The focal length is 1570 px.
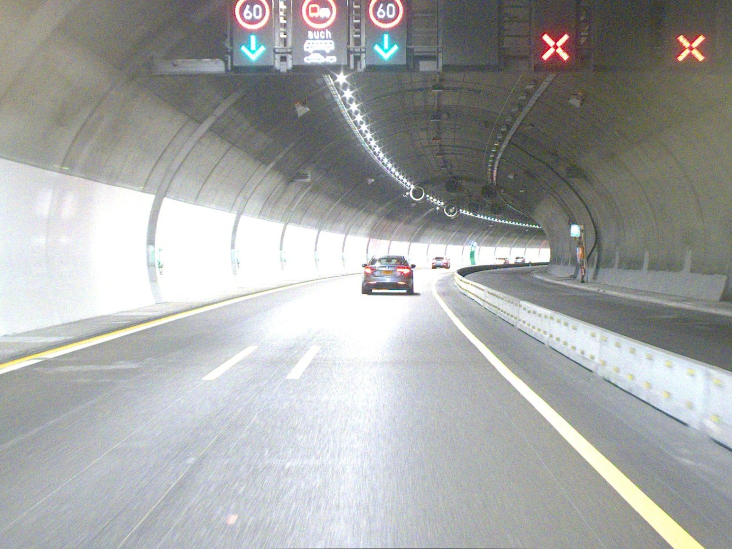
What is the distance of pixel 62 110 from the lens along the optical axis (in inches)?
1098

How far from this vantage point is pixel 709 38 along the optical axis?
31061 mm

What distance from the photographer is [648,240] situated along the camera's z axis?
220 feet

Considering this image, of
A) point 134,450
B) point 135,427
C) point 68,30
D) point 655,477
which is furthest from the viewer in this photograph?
point 68,30

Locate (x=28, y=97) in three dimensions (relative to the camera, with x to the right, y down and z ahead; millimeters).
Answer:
(-5460, -2837, 25402)

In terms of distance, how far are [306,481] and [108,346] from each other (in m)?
14.7

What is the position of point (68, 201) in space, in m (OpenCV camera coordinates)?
(-5.94, -1.45, 31.42)

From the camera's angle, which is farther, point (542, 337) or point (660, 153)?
point (660, 153)

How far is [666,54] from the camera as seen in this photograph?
103ft

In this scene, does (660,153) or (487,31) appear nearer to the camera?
(487,31)

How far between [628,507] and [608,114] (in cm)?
4810

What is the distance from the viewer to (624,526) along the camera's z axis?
8.63 meters

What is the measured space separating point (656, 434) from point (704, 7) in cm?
1974

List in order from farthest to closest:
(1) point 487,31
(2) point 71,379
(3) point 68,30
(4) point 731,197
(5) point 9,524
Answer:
1. (4) point 731,197
2. (1) point 487,31
3. (3) point 68,30
4. (2) point 71,379
5. (5) point 9,524

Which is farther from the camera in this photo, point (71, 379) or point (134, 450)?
point (71, 379)

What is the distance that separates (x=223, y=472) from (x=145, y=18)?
734 inches

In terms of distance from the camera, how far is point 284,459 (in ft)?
37.7

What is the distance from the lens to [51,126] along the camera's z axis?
27999mm

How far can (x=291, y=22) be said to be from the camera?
1242 inches

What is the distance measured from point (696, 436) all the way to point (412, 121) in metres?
65.9

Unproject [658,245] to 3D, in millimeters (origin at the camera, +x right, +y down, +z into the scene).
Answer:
(12103, -1199, 64753)

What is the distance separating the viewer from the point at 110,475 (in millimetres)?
10628

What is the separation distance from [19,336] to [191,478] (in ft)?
52.6
